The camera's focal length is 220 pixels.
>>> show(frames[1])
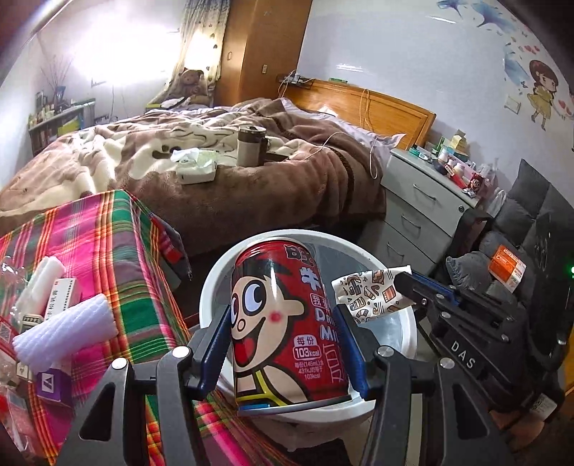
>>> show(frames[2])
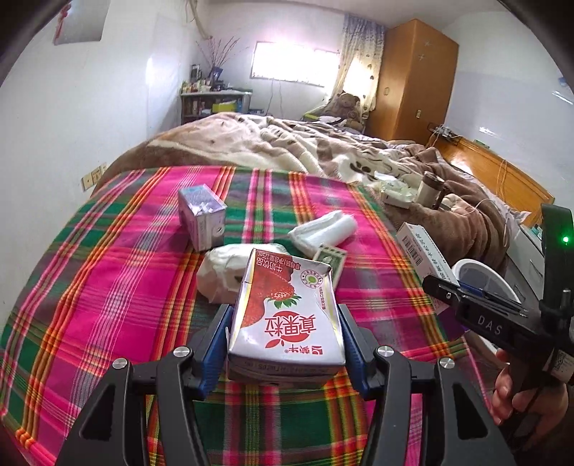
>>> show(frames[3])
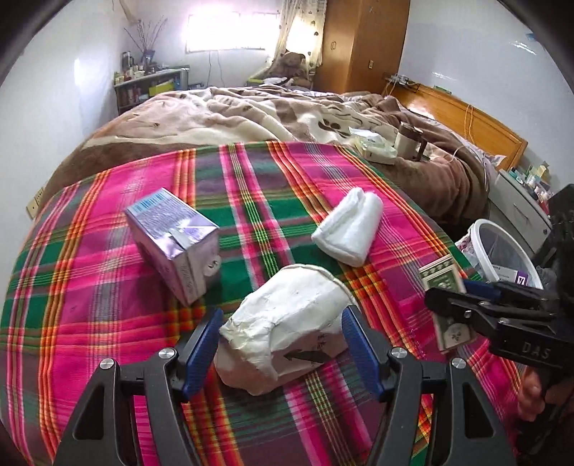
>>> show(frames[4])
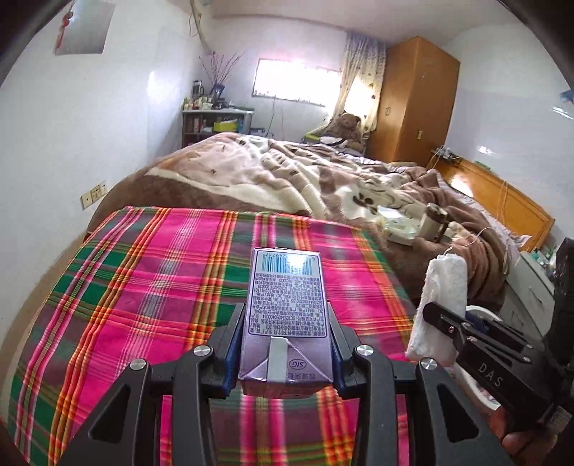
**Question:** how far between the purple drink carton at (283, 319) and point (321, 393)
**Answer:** ~0.157 m

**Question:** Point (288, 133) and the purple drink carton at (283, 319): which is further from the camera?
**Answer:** Point (288, 133) lies farther out.

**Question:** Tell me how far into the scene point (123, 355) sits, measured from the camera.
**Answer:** Roughly 0.171 m.

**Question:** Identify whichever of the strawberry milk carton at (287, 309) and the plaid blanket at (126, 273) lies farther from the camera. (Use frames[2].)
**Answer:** Farther: the plaid blanket

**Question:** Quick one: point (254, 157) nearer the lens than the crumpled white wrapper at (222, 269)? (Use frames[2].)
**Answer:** no

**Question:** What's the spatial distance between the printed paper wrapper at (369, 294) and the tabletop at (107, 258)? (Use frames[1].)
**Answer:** About 0.296 m, straight-line.

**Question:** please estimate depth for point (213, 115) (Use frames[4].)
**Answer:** Looks like 1.998 m.

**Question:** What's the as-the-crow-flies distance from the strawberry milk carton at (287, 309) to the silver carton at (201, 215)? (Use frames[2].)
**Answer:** Close to 0.154 m.

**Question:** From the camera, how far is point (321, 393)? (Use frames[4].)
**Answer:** Depth: 0.188 m.

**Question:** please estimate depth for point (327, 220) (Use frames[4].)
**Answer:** It's about 0.624 m away.

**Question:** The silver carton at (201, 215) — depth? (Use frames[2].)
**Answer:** That's 0.212 m.

